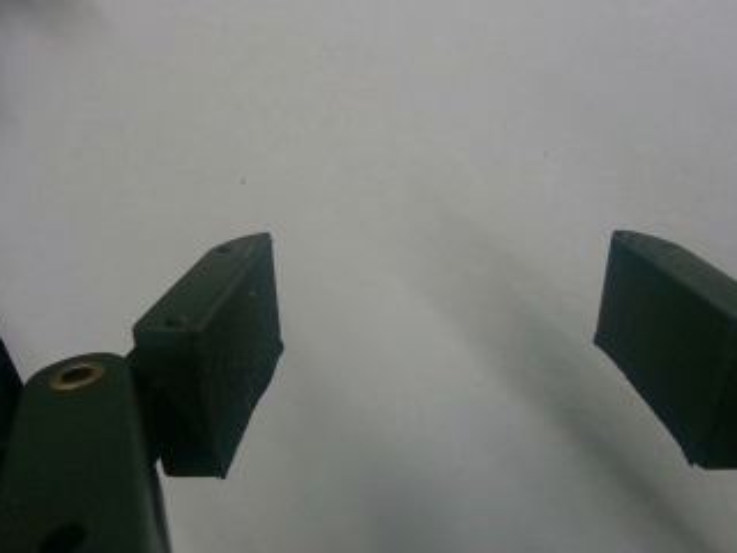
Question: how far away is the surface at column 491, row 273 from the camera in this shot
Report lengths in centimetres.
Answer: ~15.1 centimetres

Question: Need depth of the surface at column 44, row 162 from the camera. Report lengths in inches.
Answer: ~9.6 inches

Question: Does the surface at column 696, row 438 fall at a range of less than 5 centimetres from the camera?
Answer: nope

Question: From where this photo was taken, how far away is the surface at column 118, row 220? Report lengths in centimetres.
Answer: ~21.3 centimetres

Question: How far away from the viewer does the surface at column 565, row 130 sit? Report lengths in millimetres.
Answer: ~159 millimetres

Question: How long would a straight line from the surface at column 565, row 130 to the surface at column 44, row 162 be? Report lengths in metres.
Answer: ~0.232 metres

